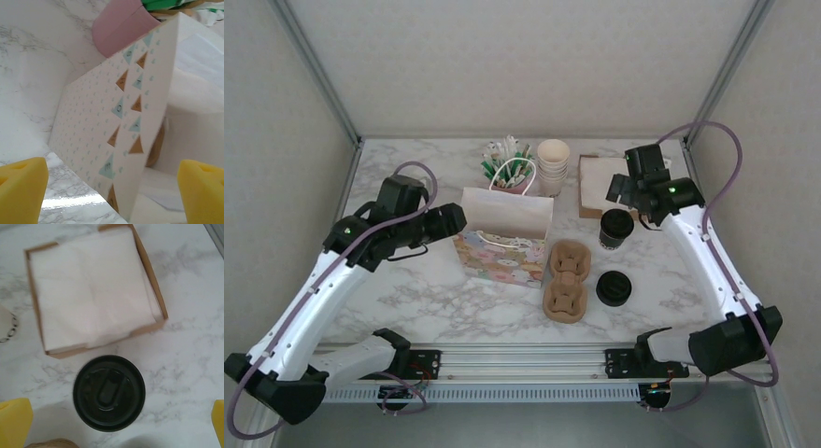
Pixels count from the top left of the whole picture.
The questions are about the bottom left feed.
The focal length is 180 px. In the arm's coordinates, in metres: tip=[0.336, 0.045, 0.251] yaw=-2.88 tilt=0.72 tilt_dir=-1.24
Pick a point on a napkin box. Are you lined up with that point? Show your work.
Napkin box: at (93, 289)
Spot straight below the gripper: (127, 396)
Error right in the picture ≈ -0.064 m
Error up in the picture ≈ 0.176 m
Picture right, in the arm's axes = (cos(yaw), sin(yaw)) = (cos(-2.88), sin(-2.88)) = (-0.966, -0.259)
Picture up, in the arm's axes = (-sin(yaw), cos(yaw)) = (0.259, -0.966)
Move = error right × picture right + error up × picture up = -0.064 × (-0.966, -0.259) + 0.176 × (0.259, -0.966) = (0.107, -0.153) m
Goal = tip + move = (0.336, 0.045) + (0.107, -0.153) = (0.443, -0.108) m
Distance to move = √(0.107² + (-0.153)²) = 0.187 m
Lined up (within 0.02 m)? 0.187 ≥ 0.02, so no
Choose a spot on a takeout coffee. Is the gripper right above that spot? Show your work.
Takeout coffee: at (109, 392)
Spot straight below the gripper: (127, 396)
Error right in the picture ≈ -0.022 m
Error up in the picture ≈ 0.005 m
Picture right, in the arm's axes = (cos(yaw), sin(yaw)) = (cos(-2.88), sin(-2.88)) = (-0.966, -0.259)
Picture up, in the arm's axes = (-sin(yaw), cos(yaw)) = (0.259, -0.966)
Move = error right × picture right + error up × picture up = -0.022 × (-0.966, -0.259) + 0.005 × (0.259, -0.966) = (0.023, 0.001) m
Goal = tip + move = (0.336, 0.045) + (0.023, 0.001) = (0.359, 0.046) m
Distance to move = √(0.023² + 0.001²) = 0.023 m
Lined up (within 0.02 m)? 0.023 ≥ 0.02, so no
